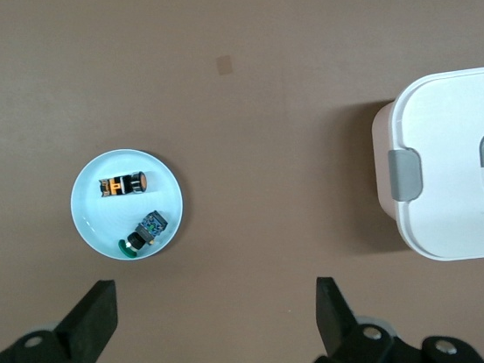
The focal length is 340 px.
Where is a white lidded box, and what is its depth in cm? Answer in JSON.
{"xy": [456, 178], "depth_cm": 41.6}
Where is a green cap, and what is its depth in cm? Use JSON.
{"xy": [143, 235], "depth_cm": 54.7}
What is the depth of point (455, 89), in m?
0.410
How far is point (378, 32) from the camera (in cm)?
55.8
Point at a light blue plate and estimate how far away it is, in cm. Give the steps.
Pixel: (88, 209)
Endpoints: (71, 215), (181, 193)
Apparent size = sqrt((181 - 71)^2 + (215 - 193)^2) = 112 px
Real size ≈ 18.9 cm
Depth = focal length * real size / apparent size = 340 * 18.9 / 112 = 57.4 cm
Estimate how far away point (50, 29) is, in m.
0.561
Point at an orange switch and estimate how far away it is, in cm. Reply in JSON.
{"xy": [124, 183], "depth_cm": 53.6}
